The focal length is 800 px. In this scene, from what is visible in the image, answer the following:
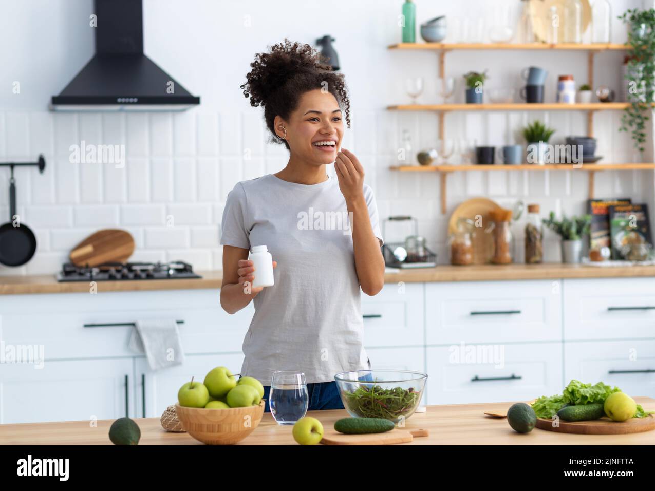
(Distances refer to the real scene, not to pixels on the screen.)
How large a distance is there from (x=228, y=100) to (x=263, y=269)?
93.6 inches

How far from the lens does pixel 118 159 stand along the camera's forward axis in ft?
12.9

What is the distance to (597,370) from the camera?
142 inches

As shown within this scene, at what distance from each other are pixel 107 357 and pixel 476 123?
7.36ft

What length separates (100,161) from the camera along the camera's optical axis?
154 inches

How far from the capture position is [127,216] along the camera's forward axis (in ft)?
12.9

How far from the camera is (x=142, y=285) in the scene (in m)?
3.29

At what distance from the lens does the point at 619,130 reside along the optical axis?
13.9 feet

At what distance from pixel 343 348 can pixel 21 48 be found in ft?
8.89

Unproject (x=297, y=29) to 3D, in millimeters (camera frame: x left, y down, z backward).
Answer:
(152, -1099, -4054)

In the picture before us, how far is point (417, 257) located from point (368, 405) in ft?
7.79

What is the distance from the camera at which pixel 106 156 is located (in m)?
3.92

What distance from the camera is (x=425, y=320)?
138 inches

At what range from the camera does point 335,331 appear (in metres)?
1.93

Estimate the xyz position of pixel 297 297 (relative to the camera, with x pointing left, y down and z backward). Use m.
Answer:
(0.07, 0.13, -1.94)

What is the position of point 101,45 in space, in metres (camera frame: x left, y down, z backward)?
(1.07, -0.95, -3.78)

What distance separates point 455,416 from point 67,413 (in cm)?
207

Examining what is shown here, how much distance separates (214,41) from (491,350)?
2.02 metres

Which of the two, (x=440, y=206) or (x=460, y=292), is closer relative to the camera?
(x=460, y=292)

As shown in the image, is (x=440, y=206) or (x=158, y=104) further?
(x=440, y=206)

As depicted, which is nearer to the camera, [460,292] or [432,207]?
[460,292]
